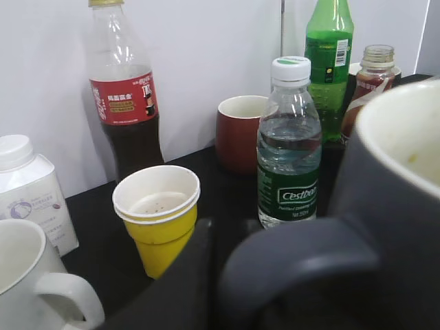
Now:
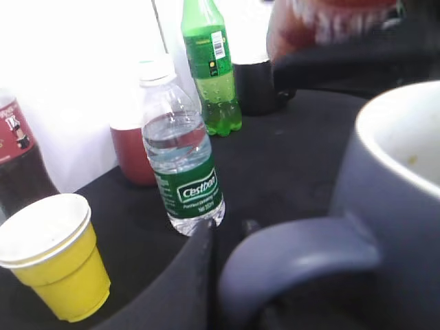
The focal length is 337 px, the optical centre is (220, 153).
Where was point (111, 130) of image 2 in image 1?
[218, 112]
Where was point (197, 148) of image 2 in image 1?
[309, 157]
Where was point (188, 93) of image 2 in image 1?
hidden
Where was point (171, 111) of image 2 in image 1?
[293, 113]
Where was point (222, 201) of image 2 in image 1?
[315, 213]
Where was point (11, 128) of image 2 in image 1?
[144, 95]
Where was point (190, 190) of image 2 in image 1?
[291, 194]
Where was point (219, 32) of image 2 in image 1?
[346, 40]
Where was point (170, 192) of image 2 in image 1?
[270, 190]
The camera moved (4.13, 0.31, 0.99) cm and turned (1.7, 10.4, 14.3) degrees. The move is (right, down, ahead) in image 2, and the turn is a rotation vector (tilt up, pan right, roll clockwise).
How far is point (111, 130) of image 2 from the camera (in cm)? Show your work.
Match in image 1: (218, 112)
Lens distortion: small
With the camera's turn undone = (218, 112) rotated by (-1.7, -10.4, -14.3) degrees = (148, 131)
Shift in x = 148 - 111 = 37 px
Pixels from centre = 148 - 220 = -72 px
Depth = (focal length * move right - pixels from centre * move ahead) / shift = (337 * 4.13 - (-72) * 0.99) / 37 = (1391.81 - (-71.28)) / 37 = 1463.09 / 37 = 39.5 cm
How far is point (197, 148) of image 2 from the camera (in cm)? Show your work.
Match in image 1: (309, 157)
Lens distortion: small
With the camera's turn undone = (309, 157) rotated by (-1.7, -10.4, -14.3) degrees = (246, 153)
Shift in x = 246 - 197 = 49 px
Pixels from centre = 246 - 220 = 26 px
Depth = (focal length * move right - pixels from centre * move ahead) / shift = (337 * 4.13 - 26 * 0.99) / 49 = (1391.81 - 25.74) / 49 = 1366.07 / 49 = 27.9 cm
